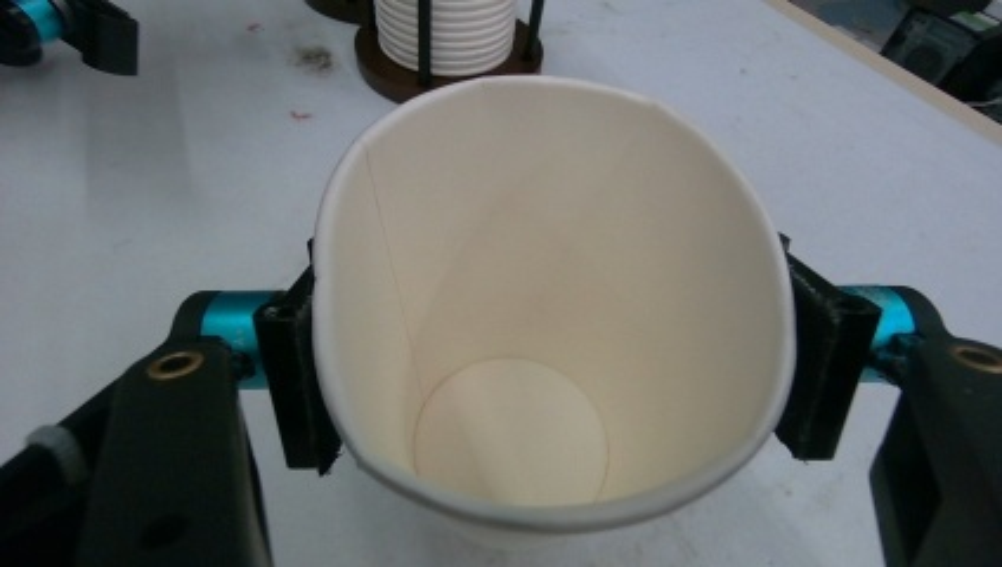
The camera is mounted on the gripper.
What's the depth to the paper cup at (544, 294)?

about 14.0 cm

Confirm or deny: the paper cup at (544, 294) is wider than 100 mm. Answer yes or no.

no

